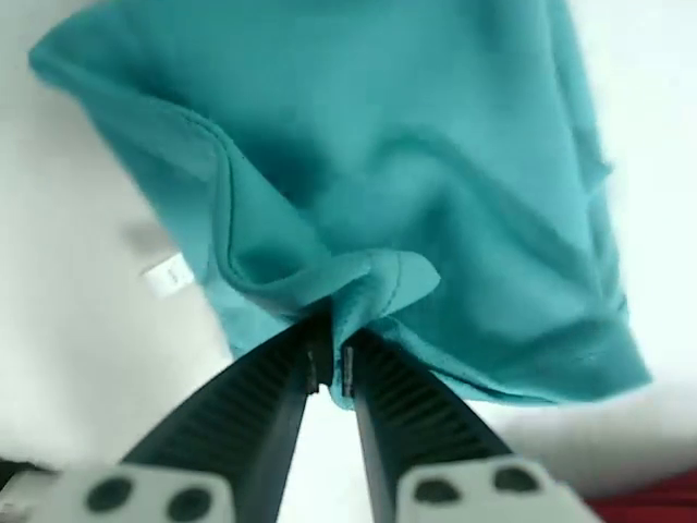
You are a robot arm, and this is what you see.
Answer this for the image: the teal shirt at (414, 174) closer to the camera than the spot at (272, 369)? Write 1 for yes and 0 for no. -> 0
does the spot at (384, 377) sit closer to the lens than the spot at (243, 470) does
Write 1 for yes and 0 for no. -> 0
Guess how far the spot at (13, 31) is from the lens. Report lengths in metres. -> It's 0.152 meters away.
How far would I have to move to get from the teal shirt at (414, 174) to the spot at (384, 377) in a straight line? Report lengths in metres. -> My estimate is 0.079 meters.
